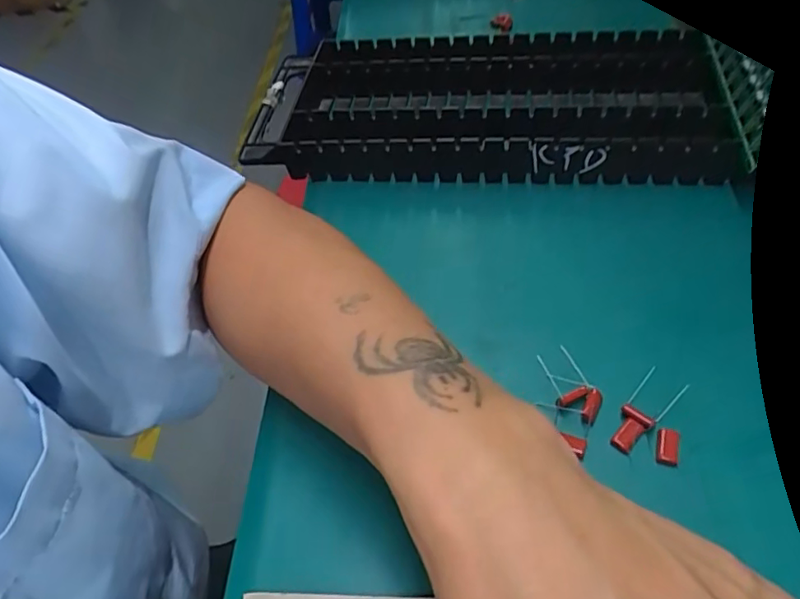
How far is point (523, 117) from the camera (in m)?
0.403
